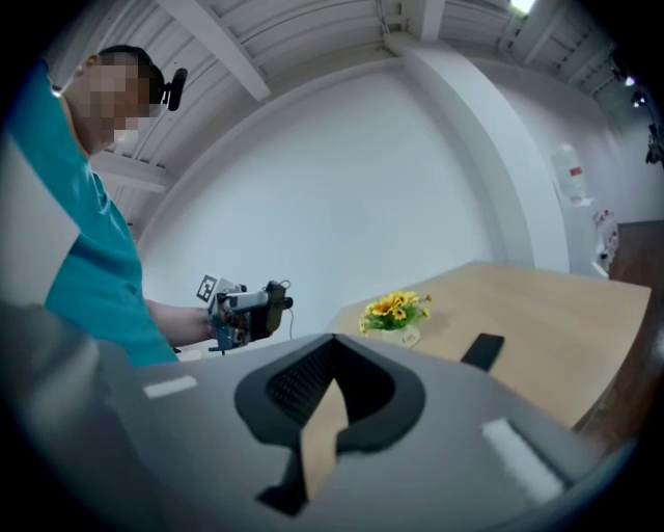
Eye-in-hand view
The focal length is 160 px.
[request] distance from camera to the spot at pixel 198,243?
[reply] 53.4 inches
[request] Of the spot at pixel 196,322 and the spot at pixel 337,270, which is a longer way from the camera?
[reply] the spot at pixel 337,270
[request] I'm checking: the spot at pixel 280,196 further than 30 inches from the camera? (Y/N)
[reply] Y
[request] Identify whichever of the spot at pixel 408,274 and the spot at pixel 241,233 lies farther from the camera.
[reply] the spot at pixel 241,233
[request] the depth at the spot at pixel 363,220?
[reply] 39.3 inches
